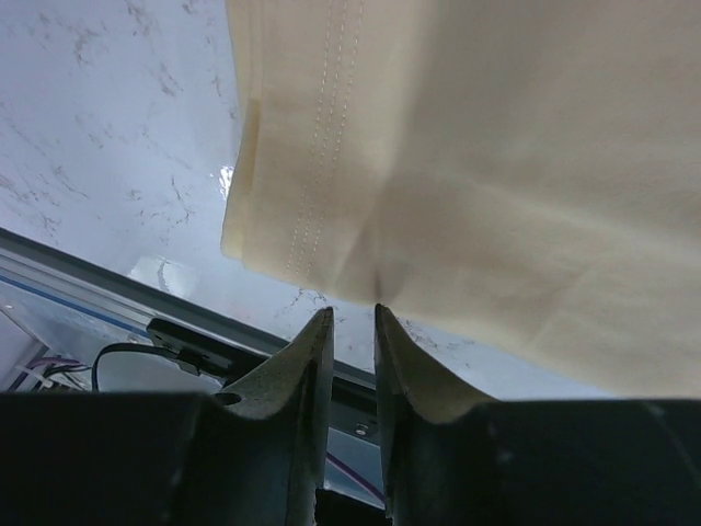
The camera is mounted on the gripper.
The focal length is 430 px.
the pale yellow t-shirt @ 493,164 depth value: 4.7 inches
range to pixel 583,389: 8.3 inches
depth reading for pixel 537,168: 4.5 inches
